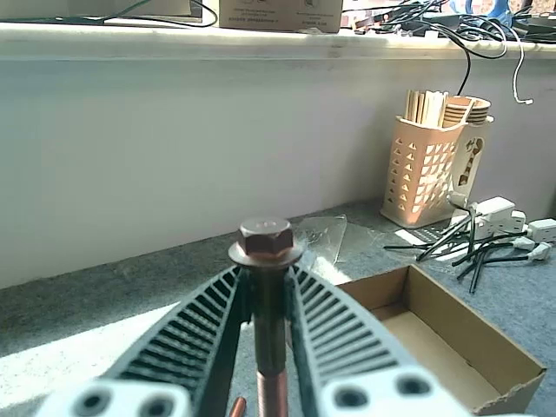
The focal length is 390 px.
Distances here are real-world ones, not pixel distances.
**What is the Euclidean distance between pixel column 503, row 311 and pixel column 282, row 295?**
Roughly 422 millimeters in a straight line.

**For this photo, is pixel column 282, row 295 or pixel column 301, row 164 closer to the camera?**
Pixel column 282, row 295 sits closer.

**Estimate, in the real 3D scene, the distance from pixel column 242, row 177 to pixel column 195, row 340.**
Roughly 468 millimeters in a straight line.

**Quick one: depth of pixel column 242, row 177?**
It's 547 millimeters away.

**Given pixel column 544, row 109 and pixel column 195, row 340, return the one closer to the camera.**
Going with pixel column 195, row 340.

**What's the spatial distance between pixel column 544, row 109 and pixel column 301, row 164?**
I get 641 millimeters.

